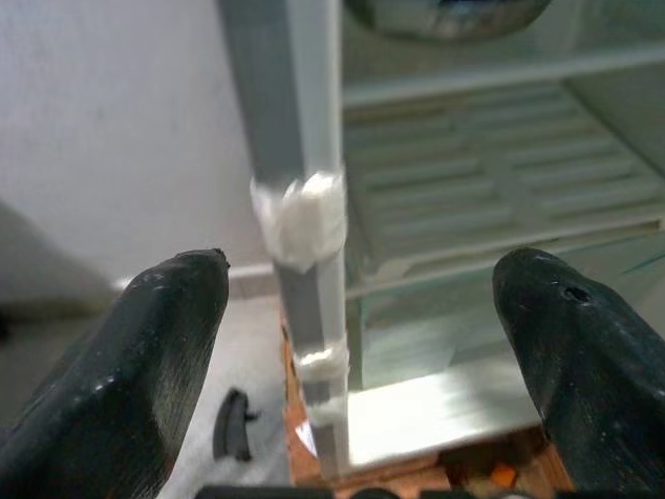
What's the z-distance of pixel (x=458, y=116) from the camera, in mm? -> 457 mm
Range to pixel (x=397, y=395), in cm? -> 50.8 cm
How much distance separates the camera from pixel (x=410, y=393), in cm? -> 50.9 cm
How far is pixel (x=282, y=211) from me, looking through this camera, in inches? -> 6.2 in
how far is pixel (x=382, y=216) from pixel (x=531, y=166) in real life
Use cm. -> 15.9 cm
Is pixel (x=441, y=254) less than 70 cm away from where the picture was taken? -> yes
